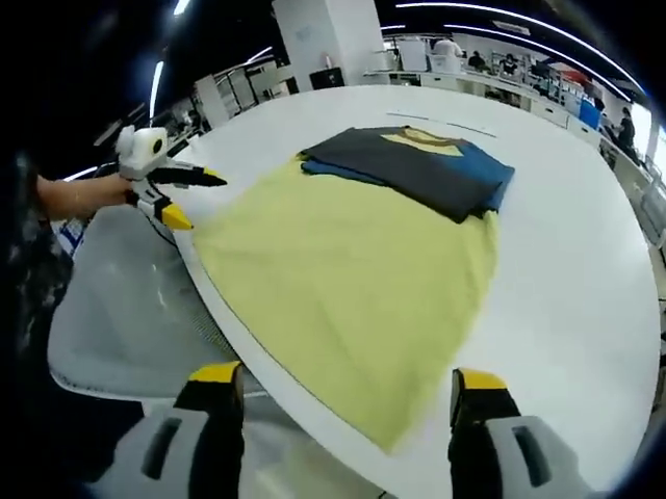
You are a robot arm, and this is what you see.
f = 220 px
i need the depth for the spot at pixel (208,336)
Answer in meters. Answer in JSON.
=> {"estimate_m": 0.190}
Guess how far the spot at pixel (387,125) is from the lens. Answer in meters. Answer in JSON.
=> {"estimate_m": 0.409}
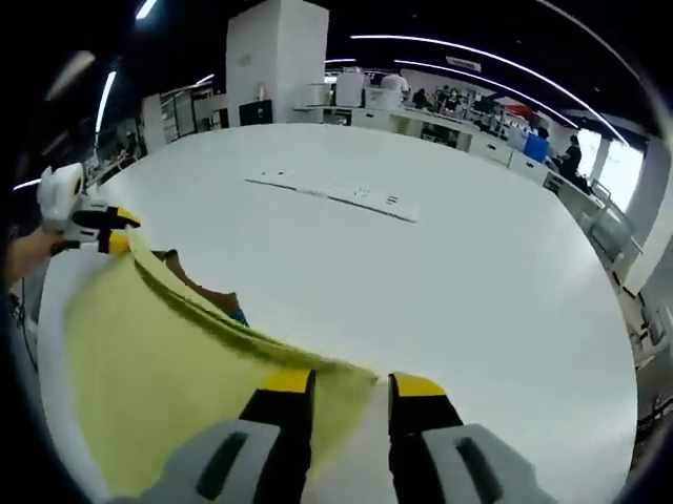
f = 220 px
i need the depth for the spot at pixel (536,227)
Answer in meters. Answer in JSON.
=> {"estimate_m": 0.278}
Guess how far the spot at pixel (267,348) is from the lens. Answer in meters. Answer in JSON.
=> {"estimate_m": 0.124}
